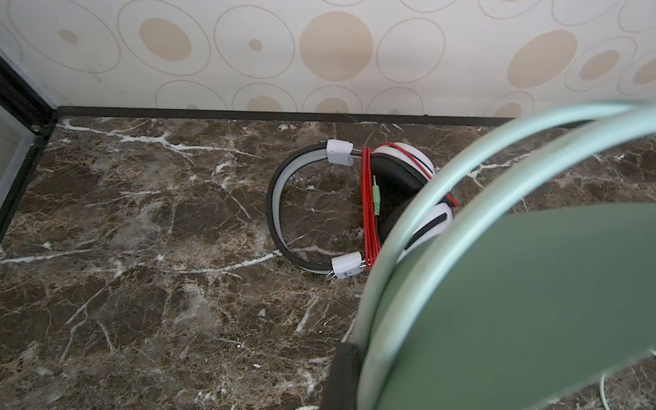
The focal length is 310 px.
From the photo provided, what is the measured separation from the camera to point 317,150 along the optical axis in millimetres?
406

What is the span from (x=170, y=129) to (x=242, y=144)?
105 millimetres

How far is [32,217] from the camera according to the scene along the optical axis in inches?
16.19

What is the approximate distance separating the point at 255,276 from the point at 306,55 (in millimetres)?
291

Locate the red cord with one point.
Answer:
(369, 206)

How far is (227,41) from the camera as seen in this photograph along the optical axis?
0.417 meters

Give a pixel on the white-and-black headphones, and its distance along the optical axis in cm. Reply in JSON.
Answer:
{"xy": [403, 178], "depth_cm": 34.9}

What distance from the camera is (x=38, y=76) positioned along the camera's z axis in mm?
458

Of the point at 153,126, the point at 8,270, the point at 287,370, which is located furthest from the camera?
the point at 153,126

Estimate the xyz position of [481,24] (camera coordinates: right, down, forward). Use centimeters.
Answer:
(21.7, -23.8, 39.6)

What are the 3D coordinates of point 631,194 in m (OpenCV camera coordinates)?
(0.514, -0.016, 0.459)

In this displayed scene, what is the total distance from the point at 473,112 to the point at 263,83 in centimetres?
37.5

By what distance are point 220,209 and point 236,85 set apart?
18.4cm

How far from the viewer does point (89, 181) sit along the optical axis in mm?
433

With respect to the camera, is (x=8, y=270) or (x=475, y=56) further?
(x=475, y=56)

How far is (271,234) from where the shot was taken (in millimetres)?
411

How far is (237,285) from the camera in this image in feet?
1.258

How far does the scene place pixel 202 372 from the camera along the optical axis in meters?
0.346

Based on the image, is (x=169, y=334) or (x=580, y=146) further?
(x=169, y=334)
